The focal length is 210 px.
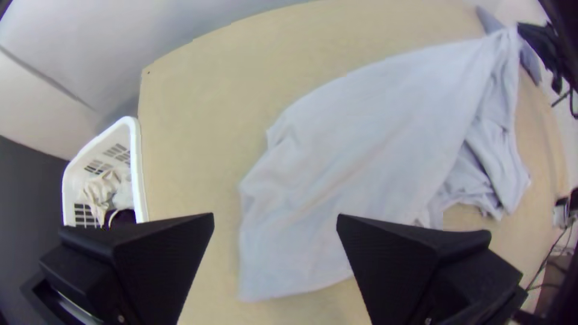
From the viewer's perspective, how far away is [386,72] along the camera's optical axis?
263 mm

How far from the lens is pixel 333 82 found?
275 mm

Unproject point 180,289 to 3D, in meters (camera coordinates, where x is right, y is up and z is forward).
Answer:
(-0.038, -0.050, 0.067)

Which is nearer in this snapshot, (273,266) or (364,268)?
(364,268)

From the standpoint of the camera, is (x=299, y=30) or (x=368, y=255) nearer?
(x=368, y=255)

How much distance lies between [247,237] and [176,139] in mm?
187

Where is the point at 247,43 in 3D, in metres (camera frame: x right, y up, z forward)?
(-0.049, 0.220, 0.324)

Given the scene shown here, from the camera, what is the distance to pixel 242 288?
0.236 meters

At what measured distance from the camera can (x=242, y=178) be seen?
268 mm

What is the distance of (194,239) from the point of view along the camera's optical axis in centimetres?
8.2

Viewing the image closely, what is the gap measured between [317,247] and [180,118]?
28.2cm

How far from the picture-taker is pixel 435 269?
3.9 centimetres

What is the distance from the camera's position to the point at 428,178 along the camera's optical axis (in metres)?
0.214

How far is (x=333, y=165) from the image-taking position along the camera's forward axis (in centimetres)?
24.5

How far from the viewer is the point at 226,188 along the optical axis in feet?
0.885

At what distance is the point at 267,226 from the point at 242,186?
6.0cm

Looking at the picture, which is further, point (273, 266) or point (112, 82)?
point (112, 82)

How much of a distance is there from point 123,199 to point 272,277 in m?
0.462

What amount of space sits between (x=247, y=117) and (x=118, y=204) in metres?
0.461

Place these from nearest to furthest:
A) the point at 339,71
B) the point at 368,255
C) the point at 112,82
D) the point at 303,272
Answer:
the point at 368,255 → the point at 303,272 → the point at 339,71 → the point at 112,82

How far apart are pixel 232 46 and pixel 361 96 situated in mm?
242

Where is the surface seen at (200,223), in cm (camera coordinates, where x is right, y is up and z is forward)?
(-3.4, -2.6, 8.9)

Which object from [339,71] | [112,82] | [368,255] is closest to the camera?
[368,255]
